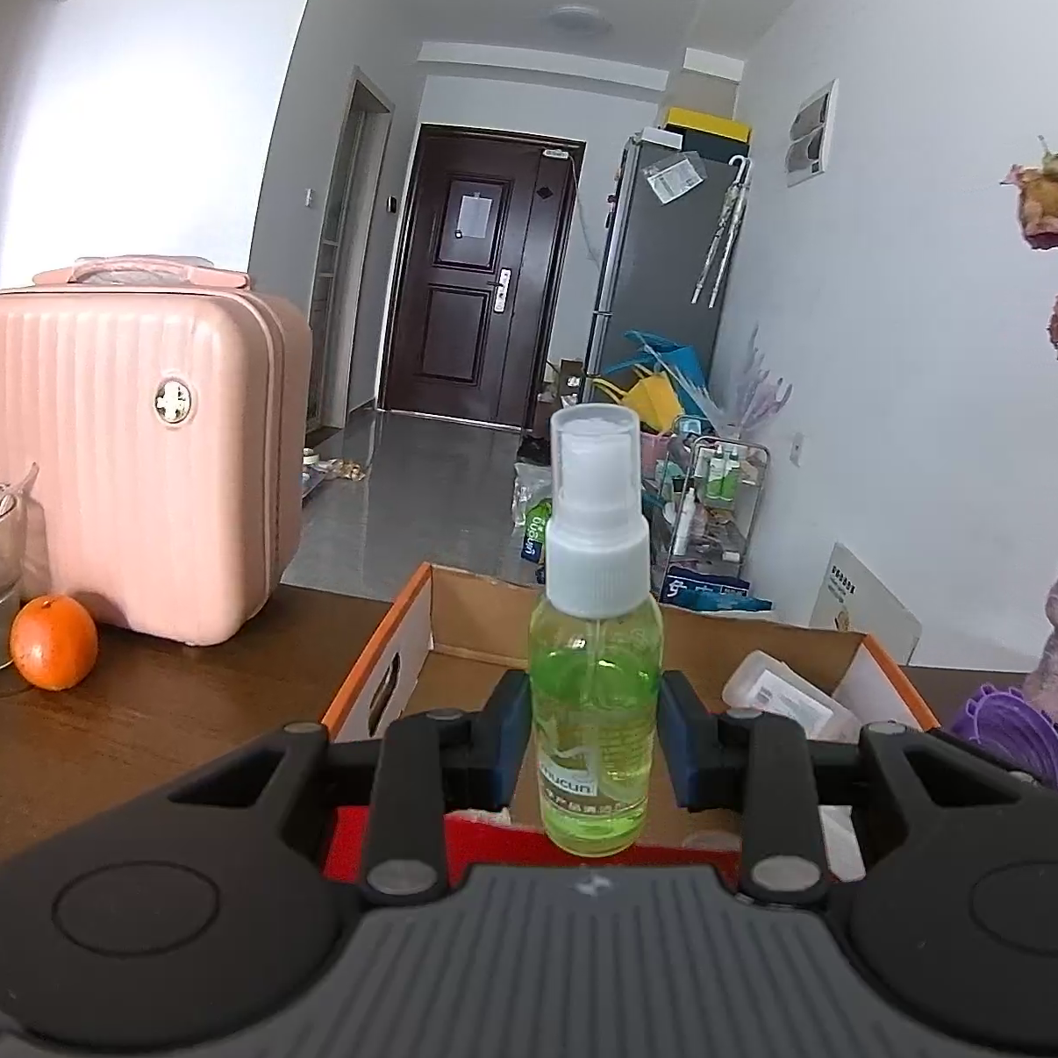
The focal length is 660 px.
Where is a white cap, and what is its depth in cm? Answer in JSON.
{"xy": [597, 531], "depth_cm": 12.0}
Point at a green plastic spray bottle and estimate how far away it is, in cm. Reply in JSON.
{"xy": [597, 626], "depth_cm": 12.7}
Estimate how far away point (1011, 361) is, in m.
0.89
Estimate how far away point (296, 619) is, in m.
0.45
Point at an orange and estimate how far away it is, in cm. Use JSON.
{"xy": [52, 634], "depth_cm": 28.7}
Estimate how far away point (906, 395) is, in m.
1.22
